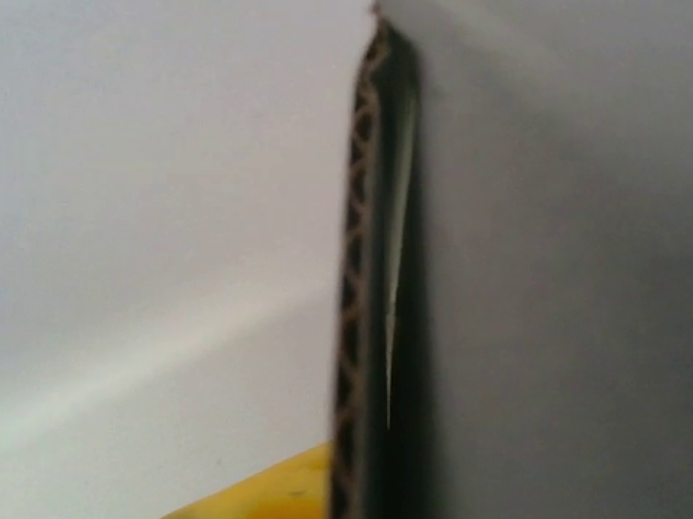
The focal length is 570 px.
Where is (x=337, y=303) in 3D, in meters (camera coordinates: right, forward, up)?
(-0.004, 0.233, -0.018)

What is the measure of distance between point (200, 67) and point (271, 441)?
0.161 meters

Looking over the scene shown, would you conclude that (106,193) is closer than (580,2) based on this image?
Yes

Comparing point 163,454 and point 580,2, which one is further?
point 580,2

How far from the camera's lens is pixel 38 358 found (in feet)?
0.713

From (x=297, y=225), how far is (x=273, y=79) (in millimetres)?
69

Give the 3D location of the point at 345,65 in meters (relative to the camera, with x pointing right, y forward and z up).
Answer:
(0.000, 0.260, 0.089)

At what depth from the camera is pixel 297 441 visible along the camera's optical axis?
0.719 feet

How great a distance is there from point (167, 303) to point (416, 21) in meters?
0.177

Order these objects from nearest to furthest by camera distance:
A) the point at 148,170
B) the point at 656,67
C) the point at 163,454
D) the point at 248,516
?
1. the point at 248,516
2. the point at 163,454
3. the point at 148,170
4. the point at 656,67

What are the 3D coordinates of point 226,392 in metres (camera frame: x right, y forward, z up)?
(-0.046, 0.222, -0.051)

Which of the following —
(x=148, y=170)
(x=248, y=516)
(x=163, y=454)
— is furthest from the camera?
(x=148, y=170)

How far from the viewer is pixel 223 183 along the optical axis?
9.48 inches

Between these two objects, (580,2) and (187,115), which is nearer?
(187,115)

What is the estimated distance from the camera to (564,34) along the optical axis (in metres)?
0.290

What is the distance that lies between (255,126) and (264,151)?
1.2cm

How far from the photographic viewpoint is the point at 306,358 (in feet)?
0.747

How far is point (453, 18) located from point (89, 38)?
0.554 feet

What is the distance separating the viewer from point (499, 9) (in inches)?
11.22

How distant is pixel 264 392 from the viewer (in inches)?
8.78

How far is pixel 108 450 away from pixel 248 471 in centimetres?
5.2

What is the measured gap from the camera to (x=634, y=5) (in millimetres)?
300

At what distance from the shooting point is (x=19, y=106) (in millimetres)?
239
